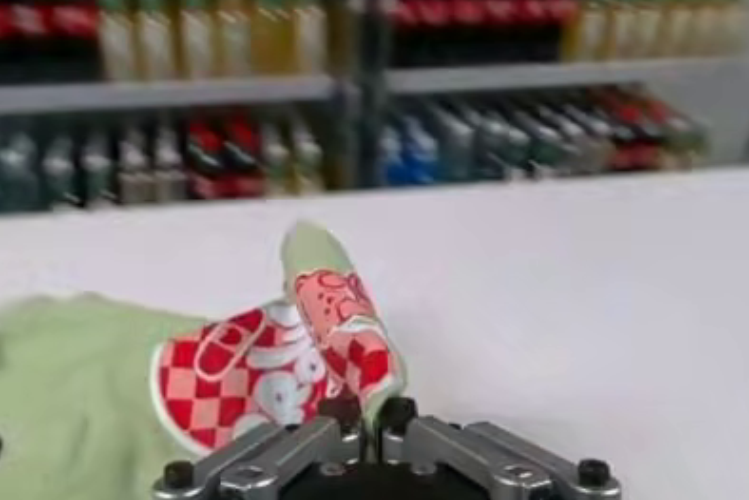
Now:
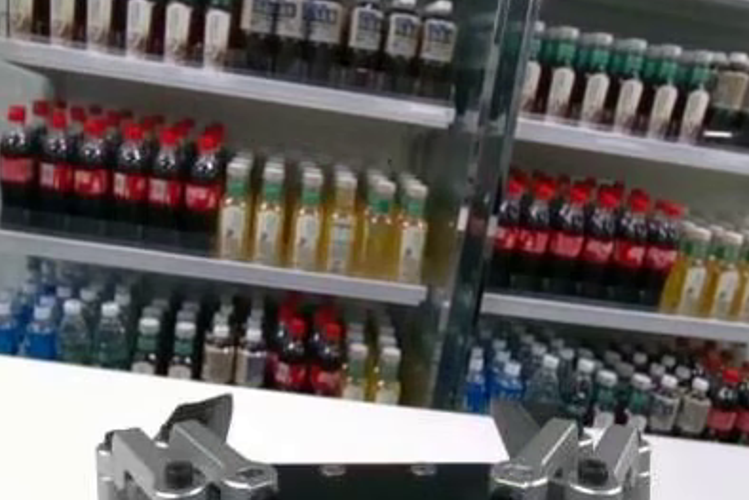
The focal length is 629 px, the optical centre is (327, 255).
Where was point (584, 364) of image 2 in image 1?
[494, 127]
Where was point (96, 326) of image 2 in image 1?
[1, 176]
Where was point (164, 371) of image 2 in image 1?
[82, 206]
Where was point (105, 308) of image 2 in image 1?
[5, 158]
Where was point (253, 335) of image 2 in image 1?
[167, 156]
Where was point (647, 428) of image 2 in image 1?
[554, 177]
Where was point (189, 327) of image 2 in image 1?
[98, 160]
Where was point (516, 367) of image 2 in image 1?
[430, 141]
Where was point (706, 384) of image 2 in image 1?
[606, 127]
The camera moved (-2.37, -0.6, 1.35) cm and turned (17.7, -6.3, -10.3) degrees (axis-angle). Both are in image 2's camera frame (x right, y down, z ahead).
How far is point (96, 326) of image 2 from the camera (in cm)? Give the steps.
Same point in image 1: (1, 176)
Lens distortion: small
Corrected for the turn = (1, 176) rotated by (-17.7, 6.3, 10.3) degrees = (87, 322)
Shift in x = 87 − 96 = -9 px, too small to triangulate
Depth ≈ 127.7 cm
